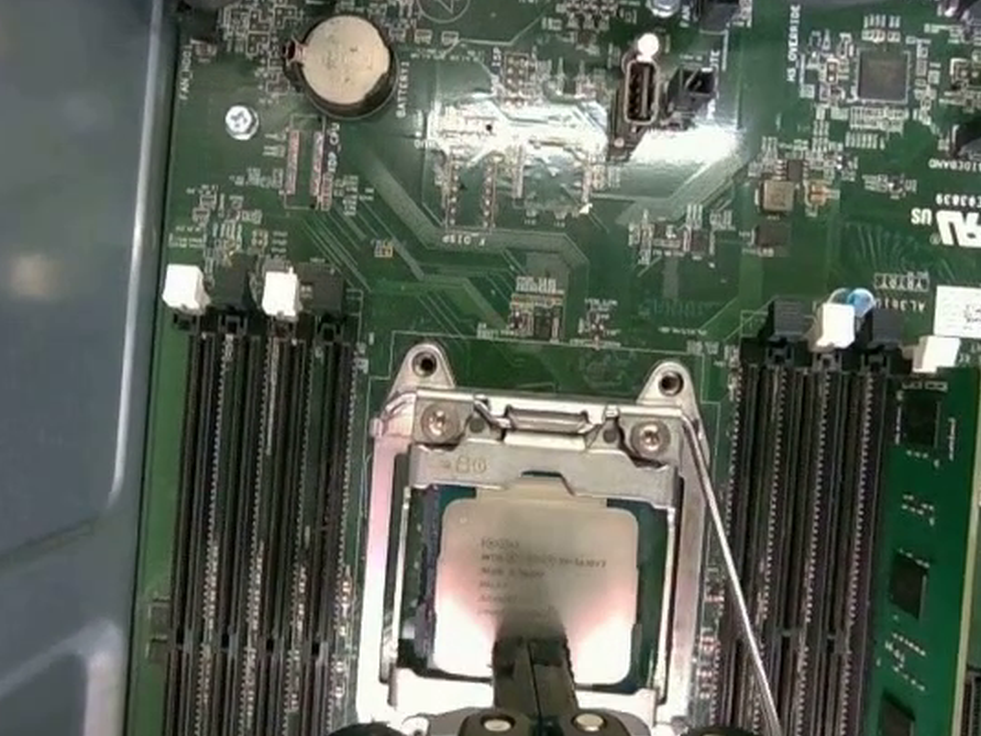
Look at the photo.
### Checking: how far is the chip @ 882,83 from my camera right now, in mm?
166 mm.

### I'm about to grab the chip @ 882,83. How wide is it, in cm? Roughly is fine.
That'd be about 1 cm.

